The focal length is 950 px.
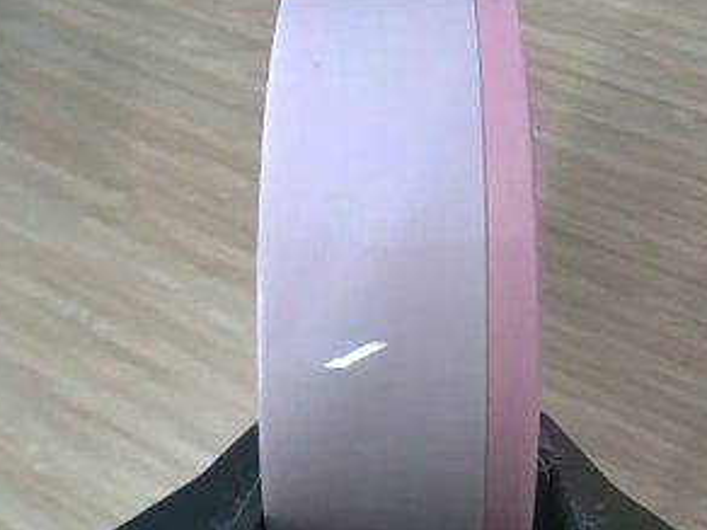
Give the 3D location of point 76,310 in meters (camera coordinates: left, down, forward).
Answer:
(0.094, 0.016, 0.331)

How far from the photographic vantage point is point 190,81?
33.1 cm

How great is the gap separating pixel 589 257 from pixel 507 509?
0.184 meters

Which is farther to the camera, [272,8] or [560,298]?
[272,8]

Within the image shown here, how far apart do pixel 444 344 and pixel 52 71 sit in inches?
11.71

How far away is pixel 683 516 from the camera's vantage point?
0.805 feet

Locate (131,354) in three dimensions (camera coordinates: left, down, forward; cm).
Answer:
(7.3, 3.0, 31.9)

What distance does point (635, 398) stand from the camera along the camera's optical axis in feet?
0.841

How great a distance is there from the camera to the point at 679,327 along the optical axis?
0.256 m

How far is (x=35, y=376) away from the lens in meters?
0.332

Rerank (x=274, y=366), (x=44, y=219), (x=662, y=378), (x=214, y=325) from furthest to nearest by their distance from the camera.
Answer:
(x=44, y=219) → (x=214, y=325) → (x=662, y=378) → (x=274, y=366)

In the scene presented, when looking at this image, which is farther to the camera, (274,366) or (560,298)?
(560,298)

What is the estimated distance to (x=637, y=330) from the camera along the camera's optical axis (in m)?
0.259

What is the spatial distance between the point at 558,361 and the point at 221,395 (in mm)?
108

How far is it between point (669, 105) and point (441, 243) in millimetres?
199

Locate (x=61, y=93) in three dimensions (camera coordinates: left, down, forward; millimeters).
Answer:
(103, -61, 350)

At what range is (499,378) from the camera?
91 millimetres

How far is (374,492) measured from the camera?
94mm

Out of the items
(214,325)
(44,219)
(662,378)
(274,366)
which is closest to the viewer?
(274,366)

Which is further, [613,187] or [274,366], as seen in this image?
[613,187]

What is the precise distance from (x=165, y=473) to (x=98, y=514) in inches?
1.11

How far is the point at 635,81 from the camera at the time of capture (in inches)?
10.75

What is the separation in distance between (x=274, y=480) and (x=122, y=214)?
0.250 meters
